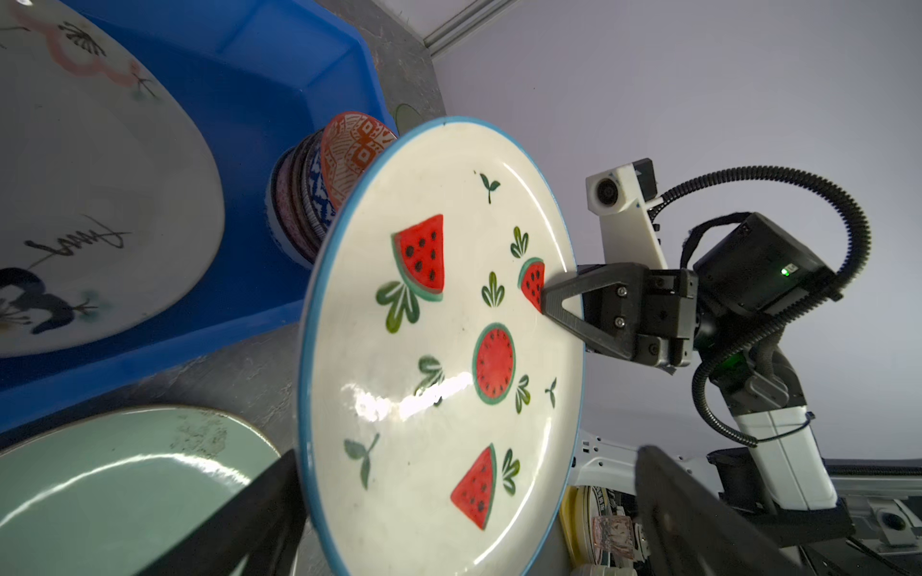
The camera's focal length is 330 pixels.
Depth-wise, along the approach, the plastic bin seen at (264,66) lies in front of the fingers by 32.0 centimetres.
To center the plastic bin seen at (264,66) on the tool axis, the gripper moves 19.7 centimetres left and 12.3 centimetres up.
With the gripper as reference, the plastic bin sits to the left.
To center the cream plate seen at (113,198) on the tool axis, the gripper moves 21.8 centimetres left and 4.1 centimetres up.
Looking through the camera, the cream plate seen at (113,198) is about 20.2 centimetres away.
